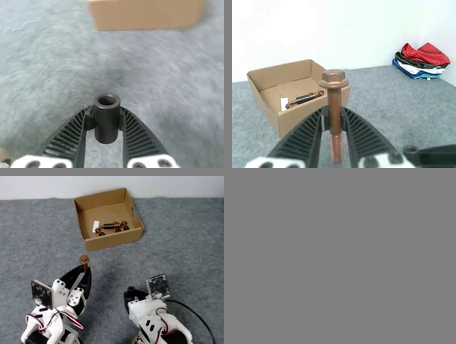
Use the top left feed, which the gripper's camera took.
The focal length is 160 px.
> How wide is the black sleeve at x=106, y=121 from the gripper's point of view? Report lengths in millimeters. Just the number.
20
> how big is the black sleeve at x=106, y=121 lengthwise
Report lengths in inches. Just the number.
1.6
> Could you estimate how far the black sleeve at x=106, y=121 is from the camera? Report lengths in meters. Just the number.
0.114
